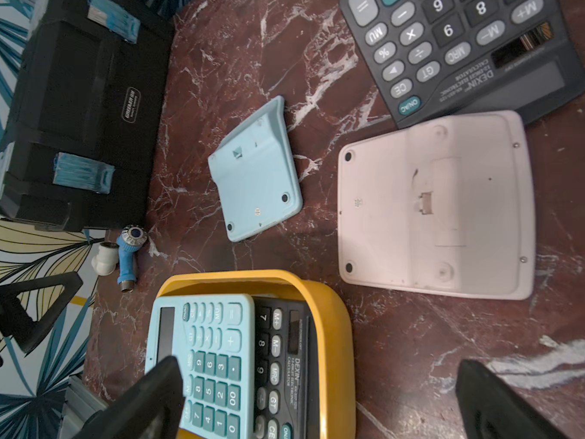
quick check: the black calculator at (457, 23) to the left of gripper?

nope

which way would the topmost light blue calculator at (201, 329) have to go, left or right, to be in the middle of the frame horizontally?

right

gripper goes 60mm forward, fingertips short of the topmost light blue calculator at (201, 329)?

yep

